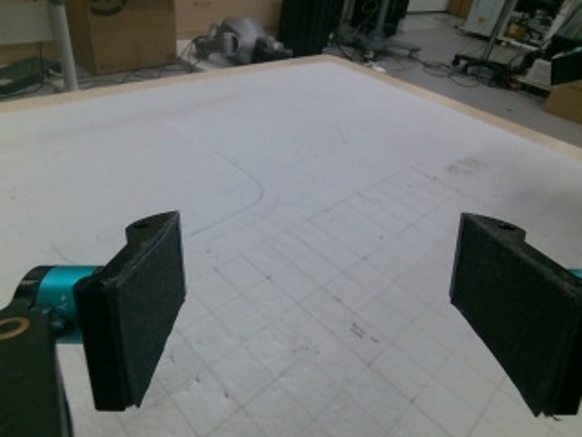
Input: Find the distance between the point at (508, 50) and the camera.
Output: ~371.3 cm
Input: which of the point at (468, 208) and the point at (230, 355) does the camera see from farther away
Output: the point at (468, 208)
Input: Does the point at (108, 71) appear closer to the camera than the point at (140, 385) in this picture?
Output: no
